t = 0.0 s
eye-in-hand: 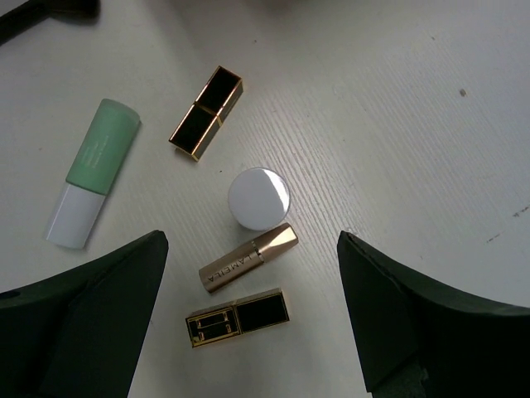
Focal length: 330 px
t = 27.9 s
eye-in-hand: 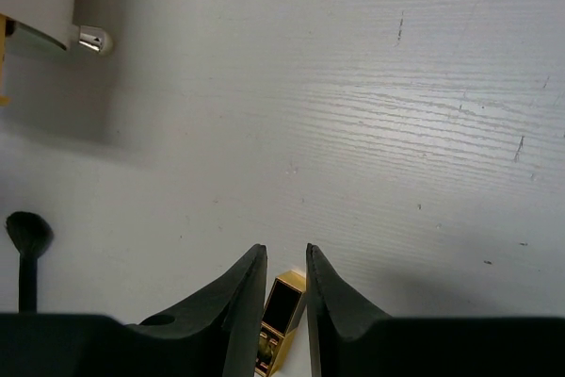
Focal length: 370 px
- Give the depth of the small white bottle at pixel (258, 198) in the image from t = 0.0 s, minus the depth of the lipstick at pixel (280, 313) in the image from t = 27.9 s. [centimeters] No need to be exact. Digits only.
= -11
